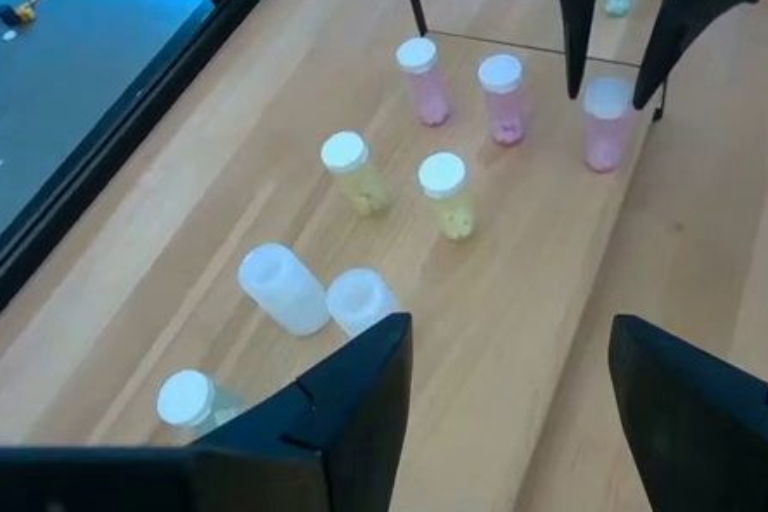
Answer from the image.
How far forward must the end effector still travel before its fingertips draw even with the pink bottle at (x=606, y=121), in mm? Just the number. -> 236
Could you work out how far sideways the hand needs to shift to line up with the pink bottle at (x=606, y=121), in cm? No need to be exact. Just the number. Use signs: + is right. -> 7
